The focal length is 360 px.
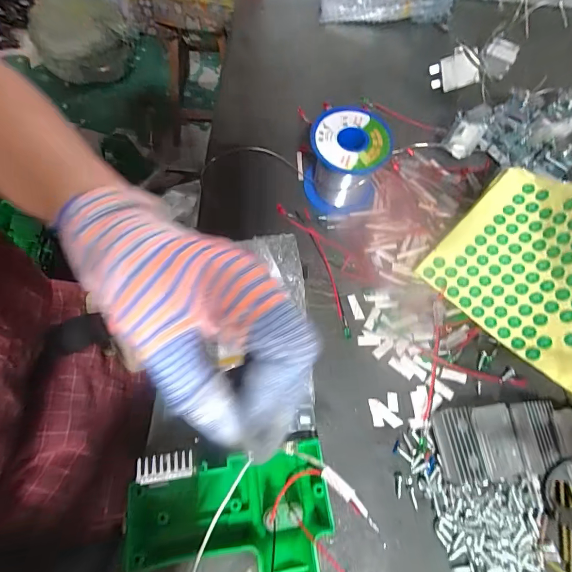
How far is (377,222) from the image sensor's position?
32.5 cm

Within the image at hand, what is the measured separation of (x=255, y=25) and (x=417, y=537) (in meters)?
0.509

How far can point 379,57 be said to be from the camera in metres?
0.427

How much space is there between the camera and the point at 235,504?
0.750 feet

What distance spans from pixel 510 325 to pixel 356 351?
12.3 cm

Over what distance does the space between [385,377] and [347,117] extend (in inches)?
8.21

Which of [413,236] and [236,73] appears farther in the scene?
[236,73]

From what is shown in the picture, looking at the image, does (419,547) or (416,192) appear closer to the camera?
(419,547)

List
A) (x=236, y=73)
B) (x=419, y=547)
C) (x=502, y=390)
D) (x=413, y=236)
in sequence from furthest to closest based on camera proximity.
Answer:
(x=236, y=73) → (x=413, y=236) → (x=502, y=390) → (x=419, y=547)

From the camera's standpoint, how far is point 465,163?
358mm

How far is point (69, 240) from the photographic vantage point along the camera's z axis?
16.8cm

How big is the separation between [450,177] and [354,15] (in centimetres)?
24.0

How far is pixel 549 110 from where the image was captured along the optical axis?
35.4cm

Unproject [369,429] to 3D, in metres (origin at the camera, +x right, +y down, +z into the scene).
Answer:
(0.060, 0.103, 0.259)

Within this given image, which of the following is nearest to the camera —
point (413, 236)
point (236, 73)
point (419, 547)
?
point (419, 547)

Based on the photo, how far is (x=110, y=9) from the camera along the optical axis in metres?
1.474

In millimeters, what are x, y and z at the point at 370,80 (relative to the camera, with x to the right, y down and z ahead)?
(101, -242, 424)

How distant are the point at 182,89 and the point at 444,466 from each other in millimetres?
1652

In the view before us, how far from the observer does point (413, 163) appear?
1.145 feet

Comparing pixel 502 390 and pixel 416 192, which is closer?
pixel 502 390

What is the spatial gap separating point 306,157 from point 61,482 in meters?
0.350

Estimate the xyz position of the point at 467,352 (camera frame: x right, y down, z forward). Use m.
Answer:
(0.144, 0.053, 0.284)

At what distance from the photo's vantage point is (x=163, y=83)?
155.5 cm
